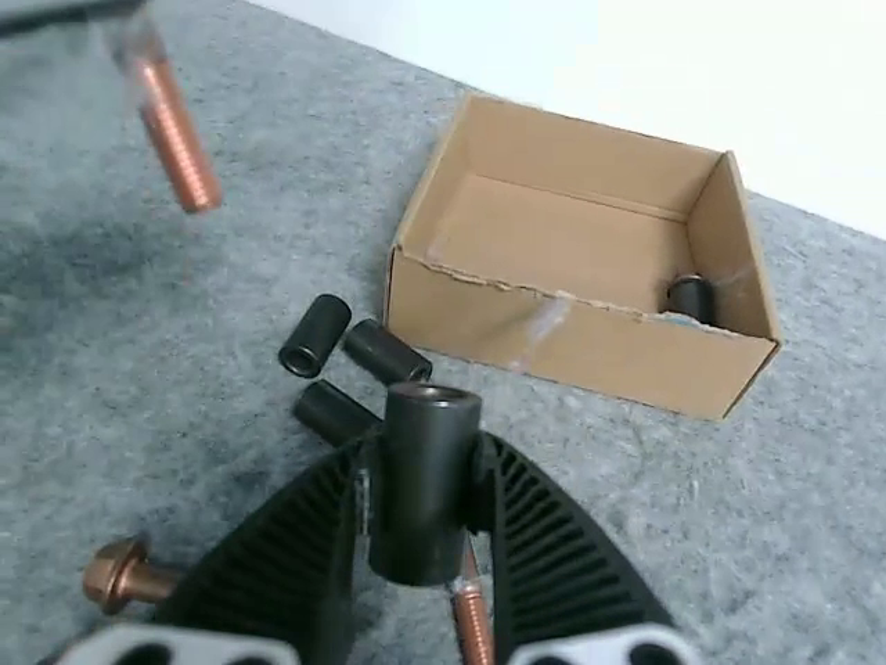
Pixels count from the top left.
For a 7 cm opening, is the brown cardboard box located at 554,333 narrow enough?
No
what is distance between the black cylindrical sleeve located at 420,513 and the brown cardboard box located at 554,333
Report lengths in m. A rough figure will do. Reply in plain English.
The real-world distance between the black cylindrical sleeve located at 420,513 and the brown cardboard box located at 554,333 is approximately 0.14 m.
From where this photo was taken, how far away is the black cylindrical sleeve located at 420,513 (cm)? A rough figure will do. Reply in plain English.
Looking through the camera, the black cylindrical sleeve located at 420,513 is about 12 cm away.
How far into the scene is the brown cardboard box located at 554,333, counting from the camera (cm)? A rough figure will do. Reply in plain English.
The camera sees the brown cardboard box located at 554,333 at a depth of 25 cm.
